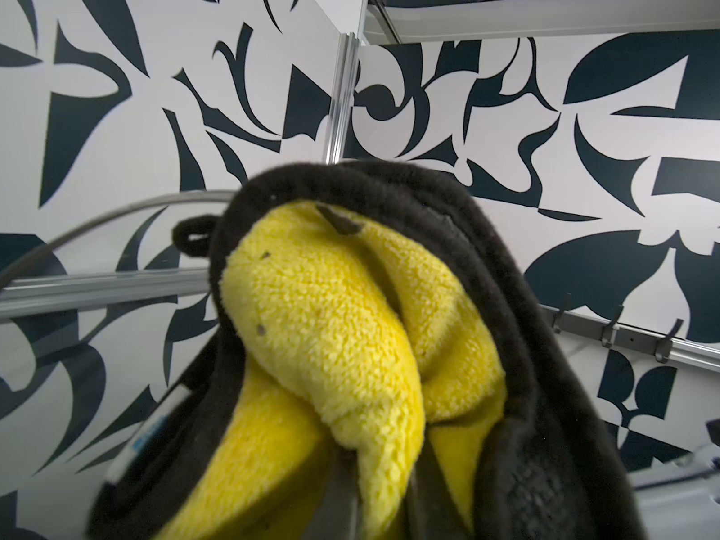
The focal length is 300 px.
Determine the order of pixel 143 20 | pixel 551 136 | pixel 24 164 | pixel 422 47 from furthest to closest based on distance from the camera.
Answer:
pixel 422 47, pixel 551 136, pixel 143 20, pixel 24 164

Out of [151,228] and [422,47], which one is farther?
[422,47]

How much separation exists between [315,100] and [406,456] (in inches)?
29.70

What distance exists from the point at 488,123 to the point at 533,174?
13.2cm

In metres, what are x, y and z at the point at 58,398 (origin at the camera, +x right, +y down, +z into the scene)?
(-0.371, 0.147, 0.402)

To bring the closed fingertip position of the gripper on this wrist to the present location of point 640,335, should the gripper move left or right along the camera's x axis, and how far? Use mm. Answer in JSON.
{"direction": "right", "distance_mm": 457}

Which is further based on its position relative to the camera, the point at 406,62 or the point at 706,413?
the point at 406,62

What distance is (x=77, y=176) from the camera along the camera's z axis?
36.5 cm

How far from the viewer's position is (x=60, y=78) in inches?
13.16

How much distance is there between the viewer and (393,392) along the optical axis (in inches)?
2.64

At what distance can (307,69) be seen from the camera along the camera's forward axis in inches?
25.65

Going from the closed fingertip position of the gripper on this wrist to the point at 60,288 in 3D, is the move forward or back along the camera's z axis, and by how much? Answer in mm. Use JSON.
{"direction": "forward", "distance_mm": 257}

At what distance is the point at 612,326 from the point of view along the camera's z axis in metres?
0.483

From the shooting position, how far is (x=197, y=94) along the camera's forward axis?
18.15 inches

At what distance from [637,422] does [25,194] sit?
0.908m

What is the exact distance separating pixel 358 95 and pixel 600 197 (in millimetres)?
549

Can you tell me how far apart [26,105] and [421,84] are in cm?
61.5

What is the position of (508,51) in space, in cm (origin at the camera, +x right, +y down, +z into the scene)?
(29.0, -39.8, 55.8)

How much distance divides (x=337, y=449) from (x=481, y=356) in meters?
0.039

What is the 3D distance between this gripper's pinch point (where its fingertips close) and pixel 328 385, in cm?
3.9

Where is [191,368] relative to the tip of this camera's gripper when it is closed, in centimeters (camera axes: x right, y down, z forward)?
(-6.0, -1.8, 0.5)

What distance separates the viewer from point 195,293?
1.744ft

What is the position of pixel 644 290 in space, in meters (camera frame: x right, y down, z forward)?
(0.480, 0.032, 0.481)

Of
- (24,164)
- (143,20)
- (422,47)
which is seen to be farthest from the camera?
(422,47)

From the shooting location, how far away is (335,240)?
0.250 feet

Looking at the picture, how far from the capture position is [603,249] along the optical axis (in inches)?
19.90

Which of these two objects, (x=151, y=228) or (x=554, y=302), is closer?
(x=151, y=228)
